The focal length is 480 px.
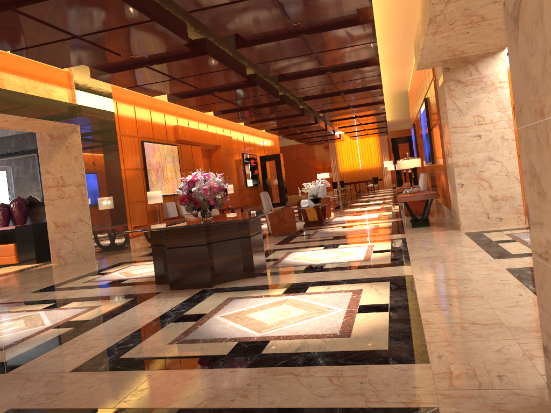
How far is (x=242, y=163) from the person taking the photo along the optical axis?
19.9 m

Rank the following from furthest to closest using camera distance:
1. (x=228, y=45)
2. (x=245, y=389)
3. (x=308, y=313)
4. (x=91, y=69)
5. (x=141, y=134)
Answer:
(x=141, y=134), (x=228, y=45), (x=91, y=69), (x=308, y=313), (x=245, y=389)

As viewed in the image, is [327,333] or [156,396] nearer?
[156,396]

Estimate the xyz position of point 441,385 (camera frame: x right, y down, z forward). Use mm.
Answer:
(811, 967, 2328)

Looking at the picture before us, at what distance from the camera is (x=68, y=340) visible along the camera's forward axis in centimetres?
394

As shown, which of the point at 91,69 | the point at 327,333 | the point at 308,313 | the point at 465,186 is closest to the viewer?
the point at 327,333

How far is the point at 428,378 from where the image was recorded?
2.42m

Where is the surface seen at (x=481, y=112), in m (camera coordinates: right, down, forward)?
(3.24, -1.17, 7.48)

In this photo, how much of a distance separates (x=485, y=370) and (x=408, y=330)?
2.48ft

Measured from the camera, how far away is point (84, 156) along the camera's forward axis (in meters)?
9.60

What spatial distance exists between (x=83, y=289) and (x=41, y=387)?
3569mm

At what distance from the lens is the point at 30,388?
2.94 metres

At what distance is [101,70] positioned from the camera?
8.12 m

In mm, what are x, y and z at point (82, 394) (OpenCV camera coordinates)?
(-1110, 1195, 2745)

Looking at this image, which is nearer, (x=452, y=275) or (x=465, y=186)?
(x=452, y=275)

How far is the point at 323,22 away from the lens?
23.2ft

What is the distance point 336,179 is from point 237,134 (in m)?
14.1

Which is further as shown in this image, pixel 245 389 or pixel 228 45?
pixel 228 45

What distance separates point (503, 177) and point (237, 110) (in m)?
8.00

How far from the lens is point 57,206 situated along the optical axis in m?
9.75

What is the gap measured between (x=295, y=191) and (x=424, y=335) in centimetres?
3034

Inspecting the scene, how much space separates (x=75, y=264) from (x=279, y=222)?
412 cm

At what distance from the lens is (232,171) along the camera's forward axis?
18.0m
